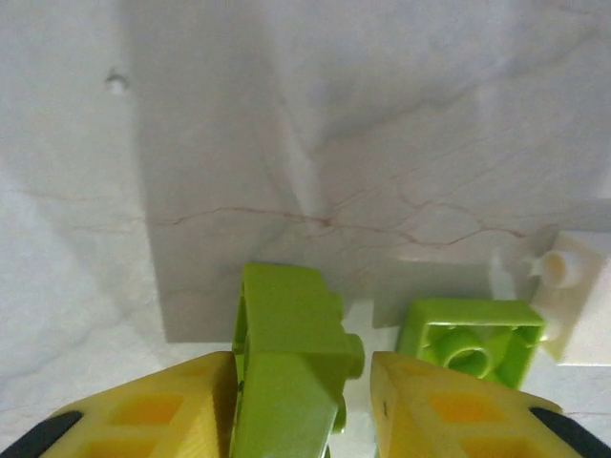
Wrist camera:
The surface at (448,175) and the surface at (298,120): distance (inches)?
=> 1.5 in
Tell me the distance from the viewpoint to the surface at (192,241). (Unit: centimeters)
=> 9.1 cm
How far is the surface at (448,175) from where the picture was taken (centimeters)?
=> 8.9 cm
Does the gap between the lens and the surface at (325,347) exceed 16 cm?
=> nope
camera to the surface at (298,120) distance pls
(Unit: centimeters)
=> 8.2 cm
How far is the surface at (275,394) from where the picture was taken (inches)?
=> 2.9 in
